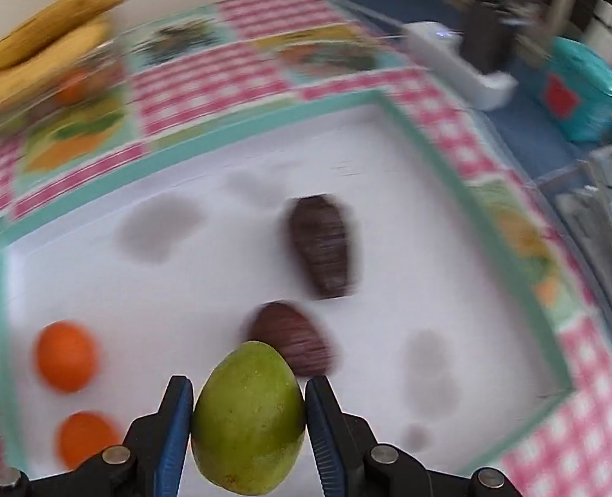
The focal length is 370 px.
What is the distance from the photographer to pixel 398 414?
0.169 meters

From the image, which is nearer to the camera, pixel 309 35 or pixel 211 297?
pixel 211 297

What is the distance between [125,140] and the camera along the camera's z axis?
0.827 ft

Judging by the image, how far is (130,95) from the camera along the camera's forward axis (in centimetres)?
28.8

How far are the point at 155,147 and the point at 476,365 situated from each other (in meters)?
0.255

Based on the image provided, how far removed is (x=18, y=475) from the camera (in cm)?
5.0

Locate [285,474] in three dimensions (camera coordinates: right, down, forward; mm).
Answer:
(-4, 73, 103)

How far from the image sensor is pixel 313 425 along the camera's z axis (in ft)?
0.327

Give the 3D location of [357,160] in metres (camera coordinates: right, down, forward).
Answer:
(0.036, -0.061, 0.248)

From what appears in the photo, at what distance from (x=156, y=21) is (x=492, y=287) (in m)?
0.460

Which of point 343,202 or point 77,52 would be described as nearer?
point 343,202

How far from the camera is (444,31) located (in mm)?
318

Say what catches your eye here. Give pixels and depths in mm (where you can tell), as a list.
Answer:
- teal bag (588, 91)
- white box (452, 56): 294 mm

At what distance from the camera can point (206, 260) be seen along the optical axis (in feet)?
0.679

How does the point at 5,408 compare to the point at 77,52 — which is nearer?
the point at 5,408

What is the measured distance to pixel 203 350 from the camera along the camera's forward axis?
7.13 inches

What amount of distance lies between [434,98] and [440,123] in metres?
0.029

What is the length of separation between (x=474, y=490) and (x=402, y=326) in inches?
5.12
